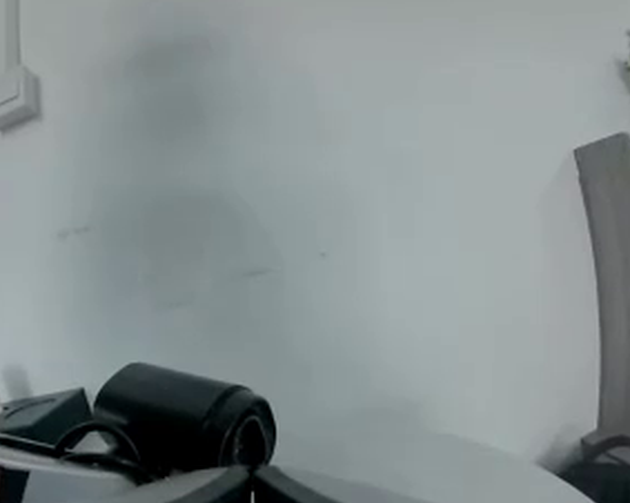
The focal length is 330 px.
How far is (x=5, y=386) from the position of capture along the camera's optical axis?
0.393 m

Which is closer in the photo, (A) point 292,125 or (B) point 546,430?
(A) point 292,125

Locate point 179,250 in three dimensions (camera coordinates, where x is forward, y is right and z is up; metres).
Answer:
(0.466, -0.197, 0.004)

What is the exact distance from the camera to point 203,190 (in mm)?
478

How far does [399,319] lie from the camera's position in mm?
522

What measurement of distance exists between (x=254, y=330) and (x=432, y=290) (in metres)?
0.288

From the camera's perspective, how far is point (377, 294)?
20.37 inches

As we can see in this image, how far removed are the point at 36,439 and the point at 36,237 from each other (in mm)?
315

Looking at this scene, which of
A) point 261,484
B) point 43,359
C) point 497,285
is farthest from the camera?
point 497,285

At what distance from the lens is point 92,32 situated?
45.9cm

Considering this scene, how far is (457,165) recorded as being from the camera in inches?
21.93

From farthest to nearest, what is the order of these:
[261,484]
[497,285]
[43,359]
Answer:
[497,285], [43,359], [261,484]

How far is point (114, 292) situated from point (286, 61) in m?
0.454

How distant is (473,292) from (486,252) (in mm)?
71

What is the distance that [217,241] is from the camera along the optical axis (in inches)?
18.78

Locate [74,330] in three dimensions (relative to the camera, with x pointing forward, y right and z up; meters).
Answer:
(0.426, -0.370, -0.117)

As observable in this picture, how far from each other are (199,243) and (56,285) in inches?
9.57

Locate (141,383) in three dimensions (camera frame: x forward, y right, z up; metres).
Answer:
(0.176, -0.104, -0.080)

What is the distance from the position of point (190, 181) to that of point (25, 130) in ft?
1.031

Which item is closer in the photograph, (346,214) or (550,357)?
(346,214)

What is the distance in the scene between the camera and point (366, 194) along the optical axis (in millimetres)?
523

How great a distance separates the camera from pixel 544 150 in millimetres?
598

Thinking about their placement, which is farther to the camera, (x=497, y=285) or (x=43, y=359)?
(x=497, y=285)
